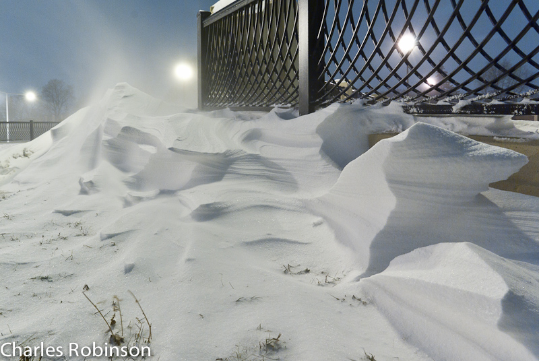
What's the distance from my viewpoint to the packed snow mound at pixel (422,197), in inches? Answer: Approximately 47.1 in.
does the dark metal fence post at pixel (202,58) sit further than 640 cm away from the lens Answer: No.
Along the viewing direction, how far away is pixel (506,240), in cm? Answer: Approximately 112.9 cm.
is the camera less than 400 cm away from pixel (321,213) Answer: Yes.
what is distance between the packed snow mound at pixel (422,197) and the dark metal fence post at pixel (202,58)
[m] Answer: Approximately 2.933 m.
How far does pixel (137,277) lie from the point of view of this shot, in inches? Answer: Approximately 43.8 in.
